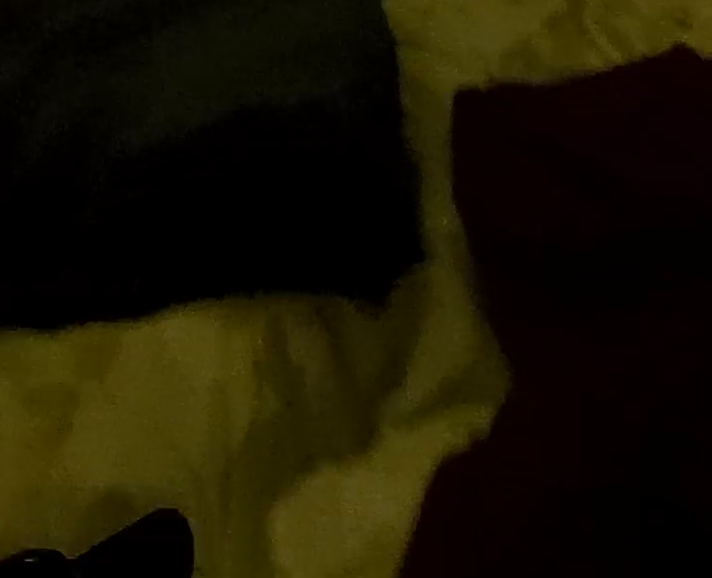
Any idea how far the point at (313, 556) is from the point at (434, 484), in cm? 4.9
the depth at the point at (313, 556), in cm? 22.2
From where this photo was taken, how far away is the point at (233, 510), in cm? 22.8
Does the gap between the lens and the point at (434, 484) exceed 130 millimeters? Yes.
